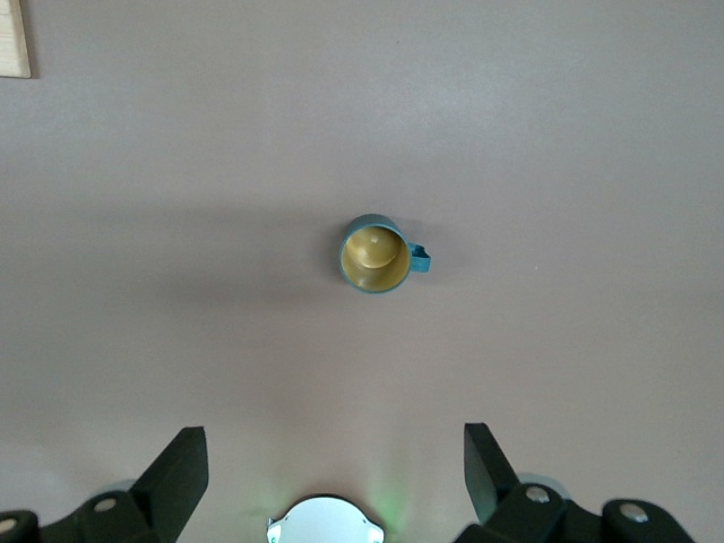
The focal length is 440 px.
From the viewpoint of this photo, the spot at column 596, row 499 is 69.8 cm away.
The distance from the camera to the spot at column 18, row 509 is 71.8 cm.
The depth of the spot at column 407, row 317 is 61.6 cm.
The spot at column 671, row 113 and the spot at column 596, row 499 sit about 58.5 cm from each other.
